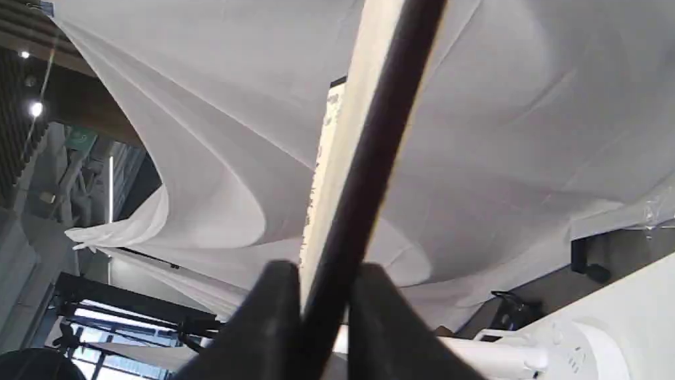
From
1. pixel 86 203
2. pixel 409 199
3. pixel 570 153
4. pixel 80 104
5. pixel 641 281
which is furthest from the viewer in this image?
pixel 86 203

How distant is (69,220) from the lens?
621.1cm

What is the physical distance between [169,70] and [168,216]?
0.741 metres

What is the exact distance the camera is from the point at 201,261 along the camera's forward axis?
2.502 m

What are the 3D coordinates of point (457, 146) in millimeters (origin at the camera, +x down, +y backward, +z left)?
(-116, -1614, -319)

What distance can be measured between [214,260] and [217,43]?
47.55 inches

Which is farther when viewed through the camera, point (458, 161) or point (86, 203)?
point (86, 203)

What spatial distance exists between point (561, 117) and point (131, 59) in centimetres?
111.6

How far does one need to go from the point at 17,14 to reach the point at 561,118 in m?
2.900

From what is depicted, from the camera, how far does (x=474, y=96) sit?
1.434 meters

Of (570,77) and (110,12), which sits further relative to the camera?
(110,12)

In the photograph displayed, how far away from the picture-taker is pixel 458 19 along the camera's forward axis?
125.3cm

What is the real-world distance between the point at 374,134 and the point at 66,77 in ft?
13.982

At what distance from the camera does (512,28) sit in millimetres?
1235

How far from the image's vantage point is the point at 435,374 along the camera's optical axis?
7.7cm

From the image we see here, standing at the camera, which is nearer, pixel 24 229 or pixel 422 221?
pixel 422 221

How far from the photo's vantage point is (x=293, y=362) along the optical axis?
104mm

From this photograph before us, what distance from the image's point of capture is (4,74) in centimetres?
383.0

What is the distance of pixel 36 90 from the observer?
390.4 centimetres

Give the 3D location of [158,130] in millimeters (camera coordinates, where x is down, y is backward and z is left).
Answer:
(-183, -1831, 546)

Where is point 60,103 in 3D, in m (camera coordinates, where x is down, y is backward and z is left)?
(-0.596, -4.114, 1.907)

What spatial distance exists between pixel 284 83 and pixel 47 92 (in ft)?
10.248

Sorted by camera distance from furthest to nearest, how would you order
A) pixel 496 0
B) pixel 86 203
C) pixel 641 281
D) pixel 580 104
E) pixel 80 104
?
1. pixel 86 203
2. pixel 80 104
3. pixel 580 104
4. pixel 496 0
5. pixel 641 281
